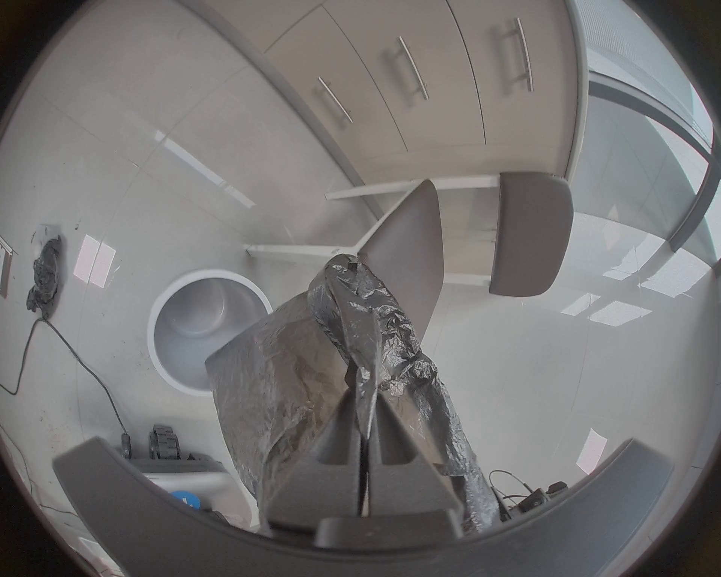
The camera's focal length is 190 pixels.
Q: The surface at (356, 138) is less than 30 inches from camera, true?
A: Yes.
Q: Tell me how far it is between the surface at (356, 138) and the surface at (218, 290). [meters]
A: 0.612 meters.
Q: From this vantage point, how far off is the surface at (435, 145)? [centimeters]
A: 43.8 centimeters.
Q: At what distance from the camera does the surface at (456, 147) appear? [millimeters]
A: 416 millimeters.
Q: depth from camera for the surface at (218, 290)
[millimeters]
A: 462 millimeters.
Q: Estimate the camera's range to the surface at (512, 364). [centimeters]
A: 76.0 centimeters.
